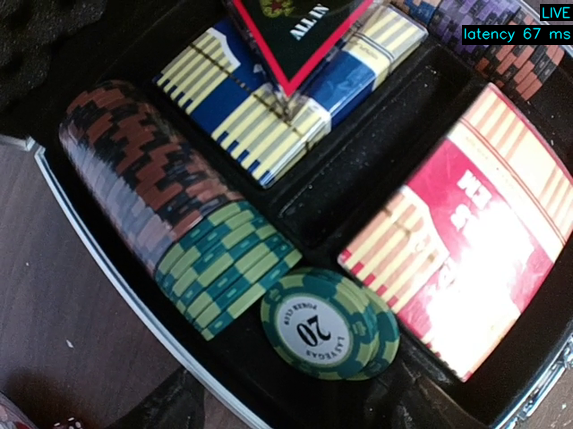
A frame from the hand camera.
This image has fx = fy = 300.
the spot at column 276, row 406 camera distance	84 mm
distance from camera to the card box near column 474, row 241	86 mm
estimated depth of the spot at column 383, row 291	87 mm
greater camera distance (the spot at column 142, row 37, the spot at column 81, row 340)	The spot at column 81, row 340
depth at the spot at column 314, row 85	95 mm
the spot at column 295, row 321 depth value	92 mm
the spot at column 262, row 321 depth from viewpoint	100 mm
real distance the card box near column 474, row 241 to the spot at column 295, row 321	64 mm
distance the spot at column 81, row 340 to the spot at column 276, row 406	107 mm
